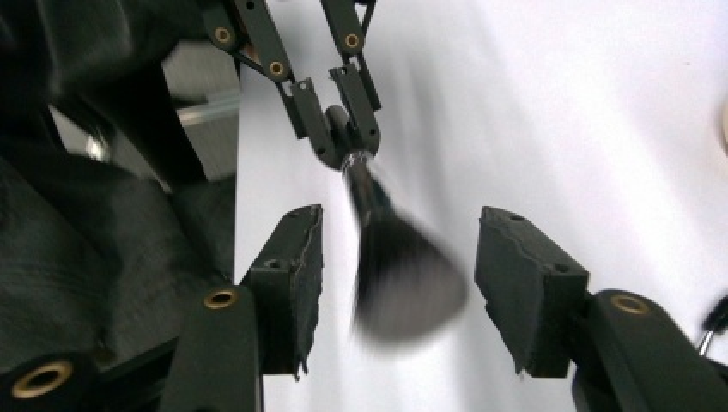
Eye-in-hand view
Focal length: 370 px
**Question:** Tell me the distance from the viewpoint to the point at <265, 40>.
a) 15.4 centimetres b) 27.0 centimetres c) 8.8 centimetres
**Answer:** a

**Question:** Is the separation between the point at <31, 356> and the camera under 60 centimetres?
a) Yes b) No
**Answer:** a

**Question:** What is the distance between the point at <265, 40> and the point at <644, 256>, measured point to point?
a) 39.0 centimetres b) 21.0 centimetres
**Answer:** b

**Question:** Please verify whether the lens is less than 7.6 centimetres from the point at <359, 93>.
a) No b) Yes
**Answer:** a

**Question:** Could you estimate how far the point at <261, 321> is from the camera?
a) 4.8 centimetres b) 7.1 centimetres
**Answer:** b

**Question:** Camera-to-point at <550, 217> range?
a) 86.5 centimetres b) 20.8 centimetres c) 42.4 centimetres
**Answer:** b

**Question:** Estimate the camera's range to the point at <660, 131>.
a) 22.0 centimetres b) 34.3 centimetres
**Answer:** a

